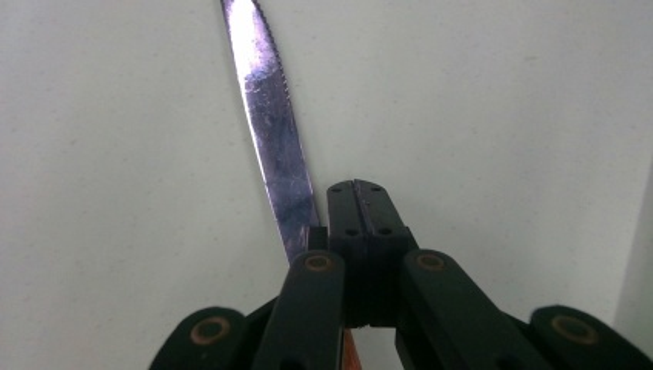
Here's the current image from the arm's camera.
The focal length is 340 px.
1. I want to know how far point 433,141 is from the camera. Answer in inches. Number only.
4.7
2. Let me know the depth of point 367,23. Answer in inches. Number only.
4.8
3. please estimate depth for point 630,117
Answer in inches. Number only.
5.0
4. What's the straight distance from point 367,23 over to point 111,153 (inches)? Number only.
3.9
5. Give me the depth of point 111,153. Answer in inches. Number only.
4.4
